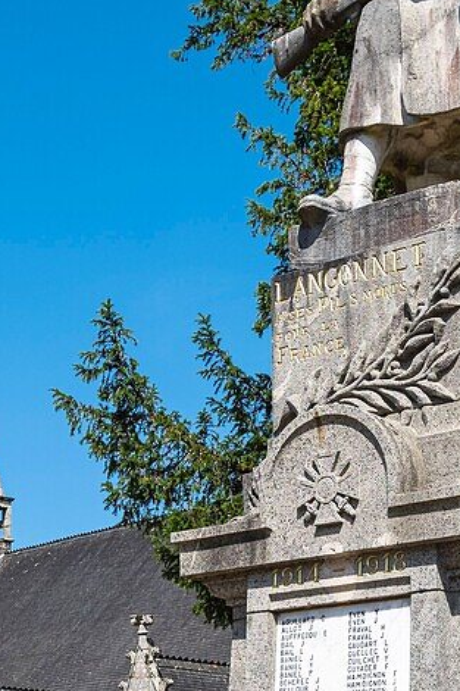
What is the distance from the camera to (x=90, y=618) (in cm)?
4344

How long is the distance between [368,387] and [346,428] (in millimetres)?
216

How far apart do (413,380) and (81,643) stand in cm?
3671

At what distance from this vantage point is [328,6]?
27.1 ft

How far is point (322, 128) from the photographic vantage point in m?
14.5

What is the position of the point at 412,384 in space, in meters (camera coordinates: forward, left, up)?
(6.98, -0.76, -0.16)

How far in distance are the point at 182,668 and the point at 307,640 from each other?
27822 mm

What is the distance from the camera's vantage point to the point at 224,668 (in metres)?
36.1

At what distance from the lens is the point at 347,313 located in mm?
7417

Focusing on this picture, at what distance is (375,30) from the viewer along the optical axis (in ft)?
26.2

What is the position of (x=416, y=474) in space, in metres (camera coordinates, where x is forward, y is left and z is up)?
(6.72, -0.75, -0.52)

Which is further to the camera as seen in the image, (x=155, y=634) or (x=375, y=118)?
(x=155, y=634)

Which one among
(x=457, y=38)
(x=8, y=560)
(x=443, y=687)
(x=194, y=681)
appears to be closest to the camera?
(x=443, y=687)

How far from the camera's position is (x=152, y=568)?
142ft

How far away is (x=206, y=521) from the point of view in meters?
14.9

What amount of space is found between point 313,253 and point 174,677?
26.6 meters

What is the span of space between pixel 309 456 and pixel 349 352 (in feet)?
1.71

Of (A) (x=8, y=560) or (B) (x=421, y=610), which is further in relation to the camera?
(A) (x=8, y=560)

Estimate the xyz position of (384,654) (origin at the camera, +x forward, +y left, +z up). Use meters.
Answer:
(6.67, -0.62, -1.24)

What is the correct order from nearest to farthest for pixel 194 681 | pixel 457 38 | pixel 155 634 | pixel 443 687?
pixel 443 687 → pixel 457 38 → pixel 194 681 → pixel 155 634

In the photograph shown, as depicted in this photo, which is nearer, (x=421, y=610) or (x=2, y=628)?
(x=421, y=610)

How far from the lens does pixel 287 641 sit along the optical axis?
705cm

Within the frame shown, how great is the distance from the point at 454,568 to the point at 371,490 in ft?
1.66
